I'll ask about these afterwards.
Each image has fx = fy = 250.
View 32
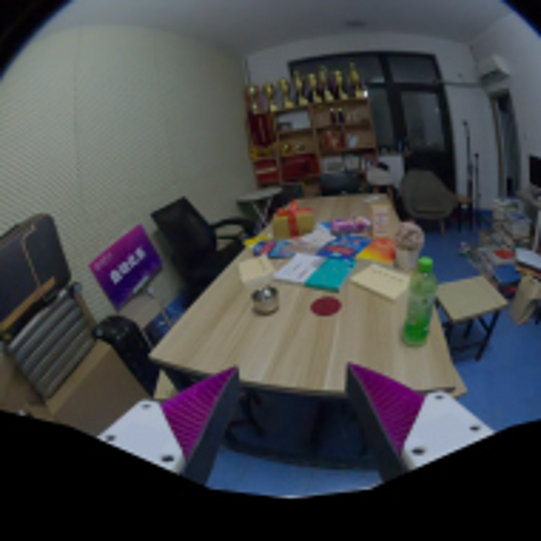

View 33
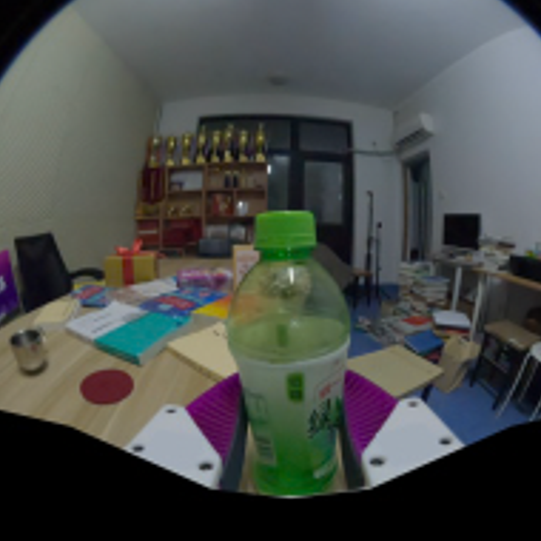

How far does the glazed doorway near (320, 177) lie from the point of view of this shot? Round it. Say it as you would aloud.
three hundred twenty-seven centimetres
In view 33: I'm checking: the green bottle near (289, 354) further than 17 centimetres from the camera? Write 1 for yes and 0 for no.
0
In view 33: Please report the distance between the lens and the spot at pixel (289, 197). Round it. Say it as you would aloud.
three hundred twenty-eight centimetres
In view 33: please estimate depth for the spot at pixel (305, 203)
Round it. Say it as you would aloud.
three hundred thirty-one centimetres
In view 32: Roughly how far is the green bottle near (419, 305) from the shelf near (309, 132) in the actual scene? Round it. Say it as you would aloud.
three hundred twenty-five centimetres
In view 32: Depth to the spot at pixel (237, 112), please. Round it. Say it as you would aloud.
two hundred eighty-eight centimetres
